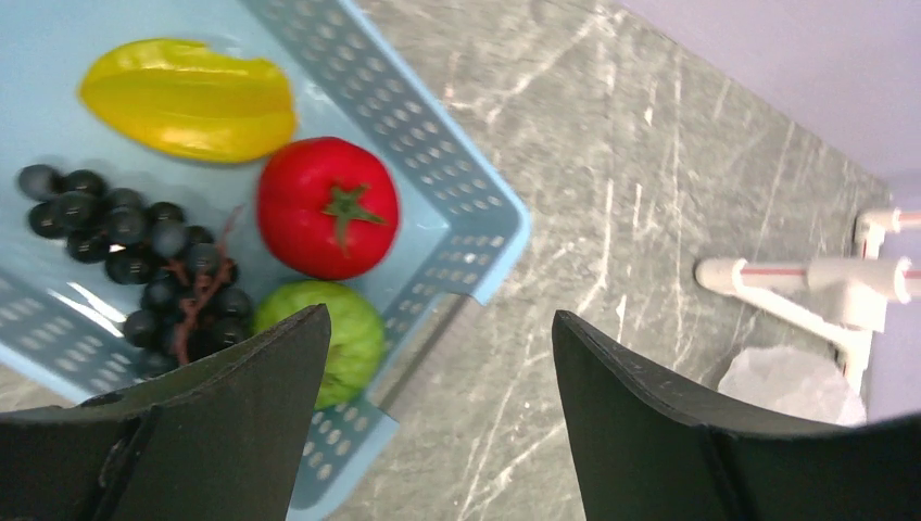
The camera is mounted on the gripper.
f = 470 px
(1) What distance is the blue plastic lattice basket at (478, 233) from the robot's fingertips? Use a full sentence.
Solution: The Euclidean distance from the gripper fingertips to the blue plastic lattice basket at (478, 233) is 0.171 m.
(2) What's the depth to the yellow oblong ridged fruit? Use a full sentence.
Solution: Along the camera's viewing axis, the yellow oblong ridged fruit is 0.226 m out.
